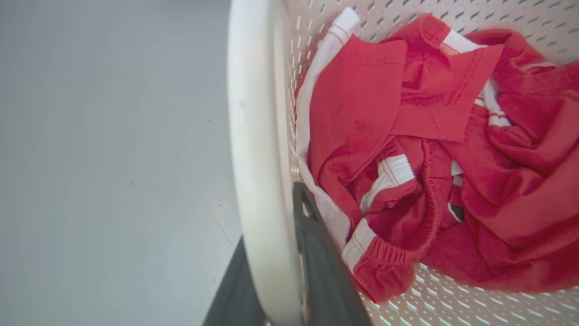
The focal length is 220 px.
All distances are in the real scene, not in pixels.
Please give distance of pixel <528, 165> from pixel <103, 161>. 0.367 m
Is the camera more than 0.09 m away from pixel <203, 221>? yes
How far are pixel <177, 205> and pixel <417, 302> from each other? 0.219 m
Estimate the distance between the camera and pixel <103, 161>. 0.212 m
